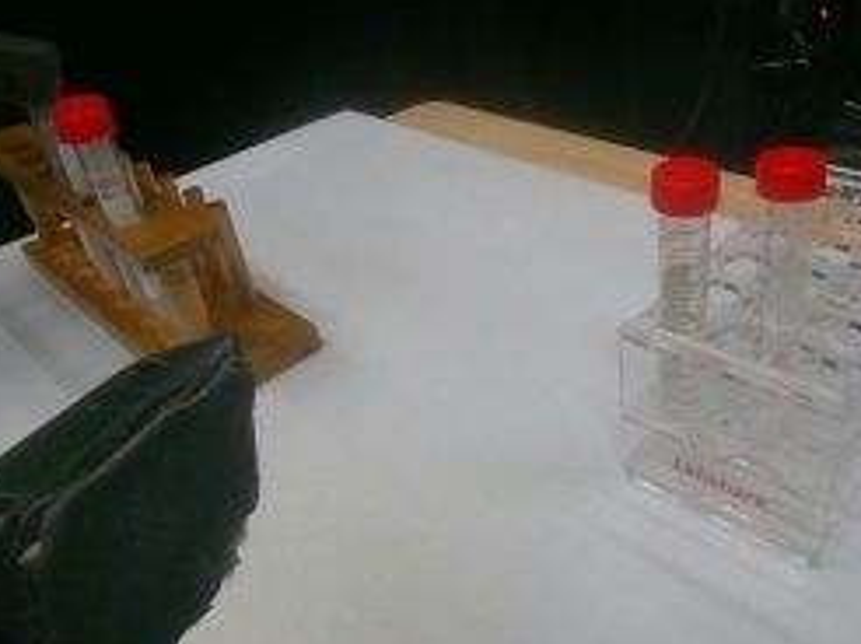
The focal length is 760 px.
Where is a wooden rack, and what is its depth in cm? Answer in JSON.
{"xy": [183, 246], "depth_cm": 31.6}
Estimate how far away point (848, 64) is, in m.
1.976
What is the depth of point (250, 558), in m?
0.284
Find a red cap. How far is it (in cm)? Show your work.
Pixel: (687, 176)
Edge pixels: (652, 187), (719, 187)
Size in the image = 719 - 652 = 67 px
Physical size ~ 2.0 cm
Distance = focal length * physical size / size in the image = 760 * 2.0 / 67 = 22.7 cm
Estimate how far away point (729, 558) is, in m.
0.267
